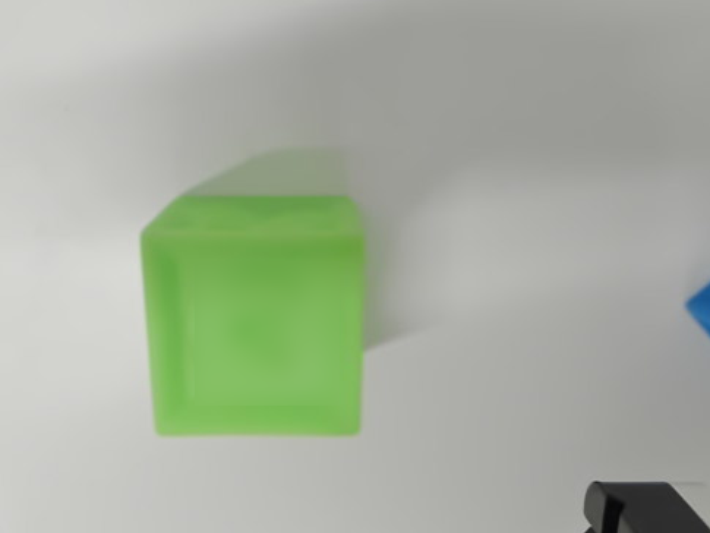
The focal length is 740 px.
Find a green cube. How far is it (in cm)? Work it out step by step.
Location: (252, 277)
Opposite edges: (147, 315), (362, 315)
Span in the image = 362 - 147 = 215 px
Physical span ~ 5.5 cm
Depth = focal length * physical span / span in the image = 740 * 5.5 / 215 = 18.9 cm
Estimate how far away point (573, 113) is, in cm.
22.0
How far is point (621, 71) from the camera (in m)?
0.217
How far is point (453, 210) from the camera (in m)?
0.229
